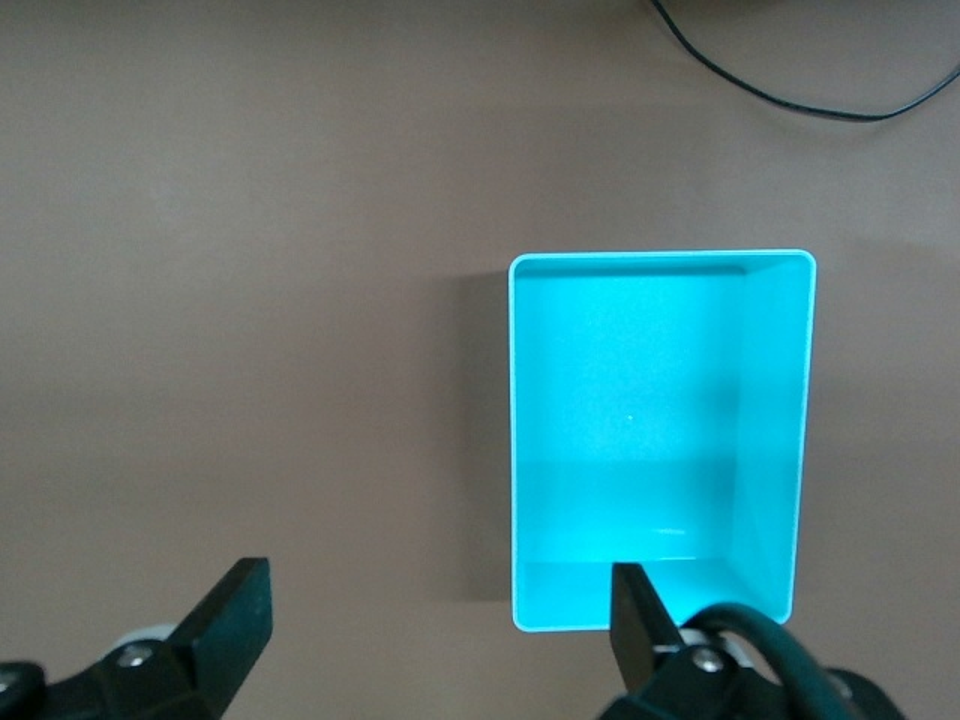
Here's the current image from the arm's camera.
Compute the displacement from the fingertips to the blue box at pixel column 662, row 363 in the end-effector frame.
right by 188 mm, up by 12 mm, forward by 401 mm
